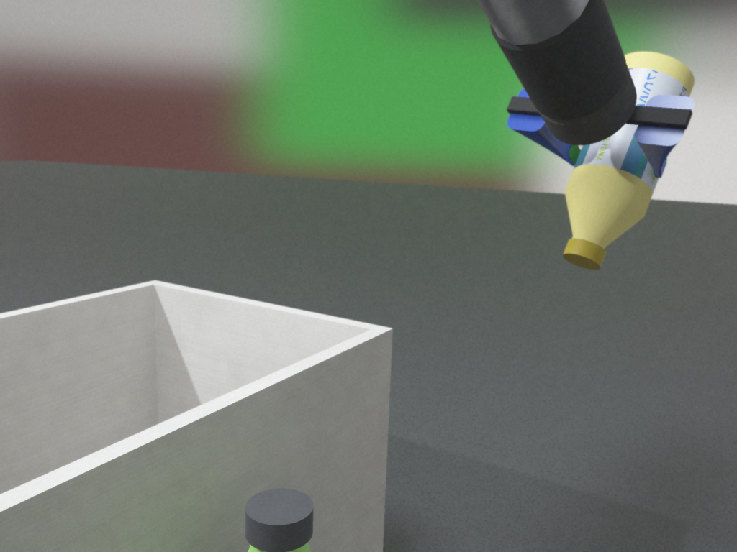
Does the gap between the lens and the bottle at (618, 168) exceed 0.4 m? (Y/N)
Y.
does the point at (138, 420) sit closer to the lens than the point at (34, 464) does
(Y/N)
N.
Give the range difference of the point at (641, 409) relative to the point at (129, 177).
-3.589 m.
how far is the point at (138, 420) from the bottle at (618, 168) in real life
0.477 m.
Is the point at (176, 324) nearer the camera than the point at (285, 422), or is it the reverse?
The point at (285, 422).
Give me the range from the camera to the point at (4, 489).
0.533 m.
